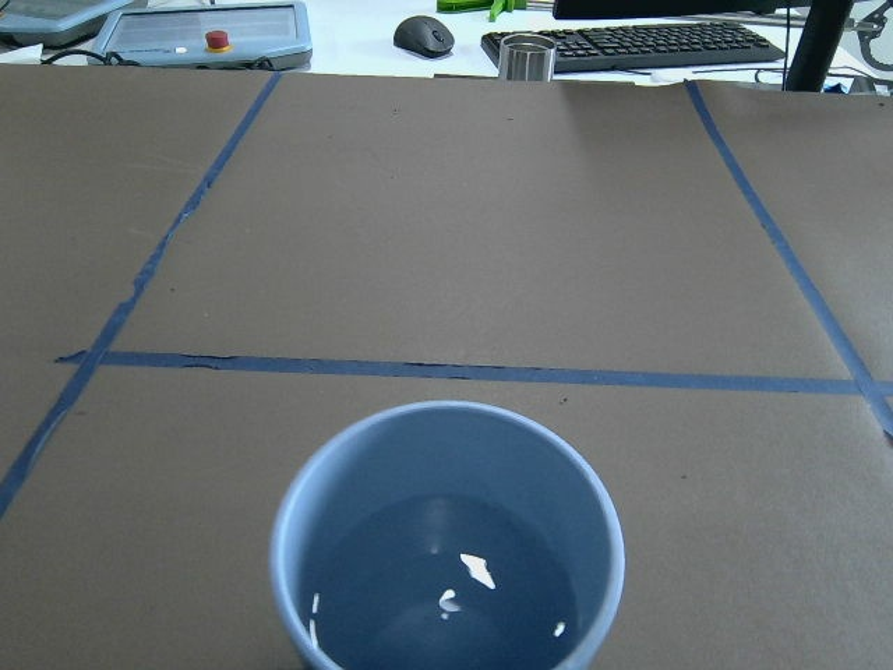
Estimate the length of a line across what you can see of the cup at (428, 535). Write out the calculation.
Real span ≈ 7.8 cm
Edges: (272, 535), (621, 535)
Span in pixels = 621 - 272 = 349 px
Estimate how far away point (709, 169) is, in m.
0.507
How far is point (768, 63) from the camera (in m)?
0.979
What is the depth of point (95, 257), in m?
0.401
